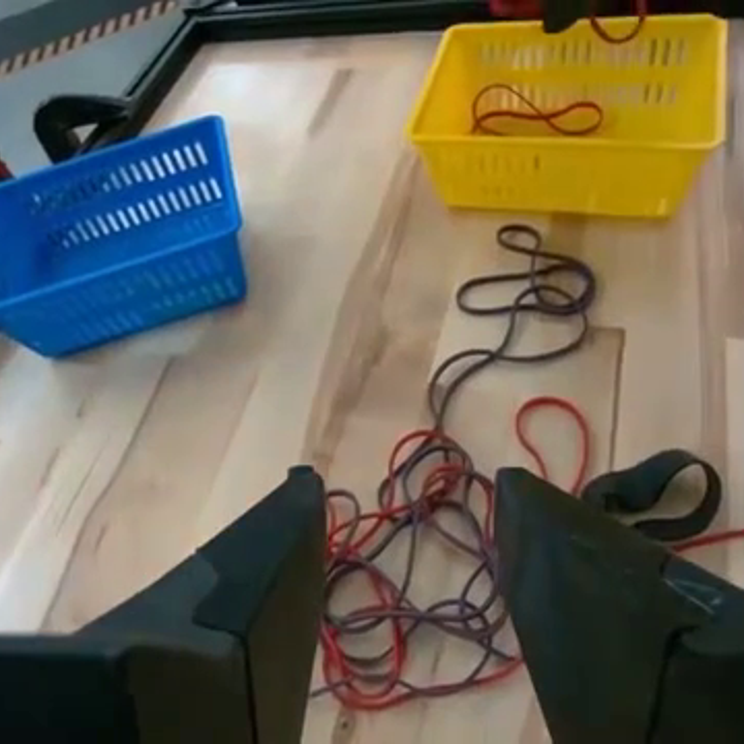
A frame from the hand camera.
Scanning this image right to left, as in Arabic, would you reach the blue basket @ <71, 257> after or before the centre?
after
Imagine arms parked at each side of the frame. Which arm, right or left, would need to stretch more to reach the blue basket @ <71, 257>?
right
